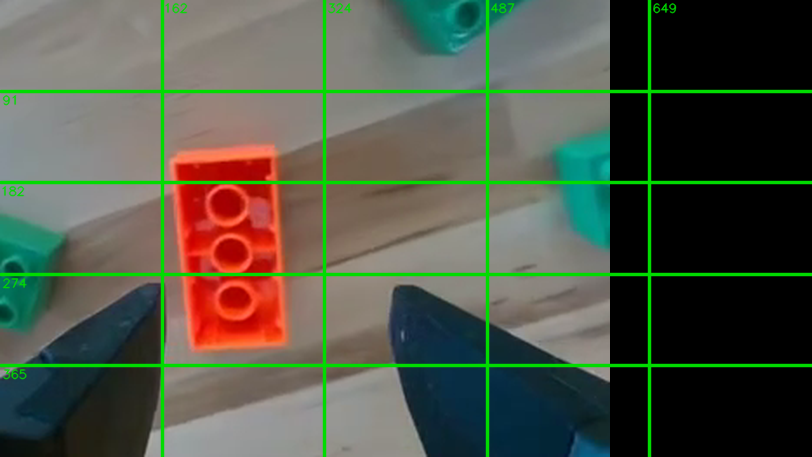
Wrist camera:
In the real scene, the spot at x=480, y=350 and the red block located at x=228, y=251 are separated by 4 inches, point to point.
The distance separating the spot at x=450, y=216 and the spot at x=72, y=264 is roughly 5 inches.
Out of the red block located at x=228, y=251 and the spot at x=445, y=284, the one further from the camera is the spot at x=445, y=284.
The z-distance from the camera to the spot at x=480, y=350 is 3 inches.
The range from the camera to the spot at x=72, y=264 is 8 inches.
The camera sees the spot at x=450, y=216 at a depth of 8 inches.
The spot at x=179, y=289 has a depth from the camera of 8 inches.
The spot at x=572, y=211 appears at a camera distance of 8 inches.
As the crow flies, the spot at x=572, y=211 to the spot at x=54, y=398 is 7 inches.
